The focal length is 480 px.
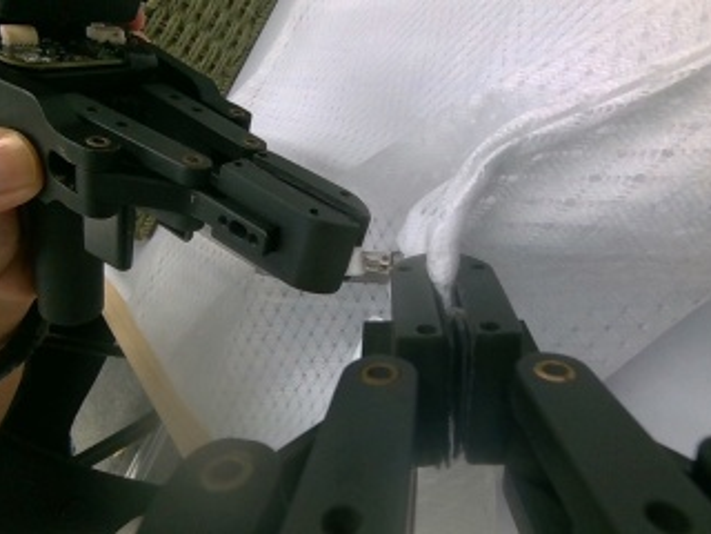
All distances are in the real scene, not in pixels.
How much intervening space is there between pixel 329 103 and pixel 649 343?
0.226 metres

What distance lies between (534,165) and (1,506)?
58.4 centimetres

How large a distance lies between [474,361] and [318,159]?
219 mm

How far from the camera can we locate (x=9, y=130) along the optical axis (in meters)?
0.146

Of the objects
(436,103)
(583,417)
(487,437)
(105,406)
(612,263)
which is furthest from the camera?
(105,406)

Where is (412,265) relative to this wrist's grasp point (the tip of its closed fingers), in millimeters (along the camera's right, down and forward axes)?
(-4, -7, 3)

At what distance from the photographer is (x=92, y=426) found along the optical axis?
162.1 centimetres

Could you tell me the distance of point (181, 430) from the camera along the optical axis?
0.969 feet

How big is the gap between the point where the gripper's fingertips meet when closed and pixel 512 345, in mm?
37

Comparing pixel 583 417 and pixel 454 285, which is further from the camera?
pixel 454 285

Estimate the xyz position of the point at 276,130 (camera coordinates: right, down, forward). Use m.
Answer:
(-0.051, -0.089, 0.320)

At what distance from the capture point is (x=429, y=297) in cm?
9.3

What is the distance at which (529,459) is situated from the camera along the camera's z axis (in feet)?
0.221

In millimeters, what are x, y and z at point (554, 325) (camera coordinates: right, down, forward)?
(55, 16, 128)

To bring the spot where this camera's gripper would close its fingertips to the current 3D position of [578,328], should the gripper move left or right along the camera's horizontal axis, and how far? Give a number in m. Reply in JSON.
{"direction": "right", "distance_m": 0.042}

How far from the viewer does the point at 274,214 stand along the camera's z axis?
0.441ft

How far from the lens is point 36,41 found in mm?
158

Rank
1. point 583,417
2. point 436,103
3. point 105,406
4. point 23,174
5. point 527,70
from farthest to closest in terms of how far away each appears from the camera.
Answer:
point 105,406
point 436,103
point 527,70
point 23,174
point 583,417

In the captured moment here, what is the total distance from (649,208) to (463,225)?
0.044 metres

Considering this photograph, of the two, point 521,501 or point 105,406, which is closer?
point 521,501

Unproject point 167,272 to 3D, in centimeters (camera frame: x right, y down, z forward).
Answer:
(-13.2, 0.4, 35.3)

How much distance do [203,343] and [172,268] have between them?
79 millimetres

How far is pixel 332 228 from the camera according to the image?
0.431ft

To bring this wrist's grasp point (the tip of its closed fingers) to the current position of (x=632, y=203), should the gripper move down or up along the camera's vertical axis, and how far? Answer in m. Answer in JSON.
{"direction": "up", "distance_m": 0.022}

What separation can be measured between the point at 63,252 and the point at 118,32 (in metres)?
0.085

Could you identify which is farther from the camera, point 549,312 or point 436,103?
point 436,103

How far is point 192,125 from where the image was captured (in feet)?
0.520
